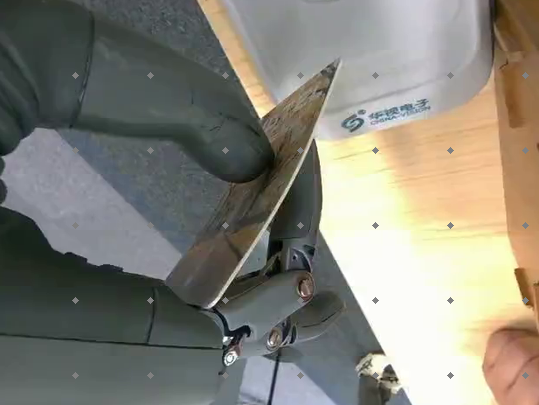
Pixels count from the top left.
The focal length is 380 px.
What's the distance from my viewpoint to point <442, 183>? 22.2 cm
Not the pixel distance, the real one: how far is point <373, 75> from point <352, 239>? 14.1 cm
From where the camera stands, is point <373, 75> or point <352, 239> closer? point <373, 75>
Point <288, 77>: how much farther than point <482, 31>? 3.4 cm
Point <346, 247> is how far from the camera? 27.6 cm
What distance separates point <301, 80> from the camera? 16.6 cm
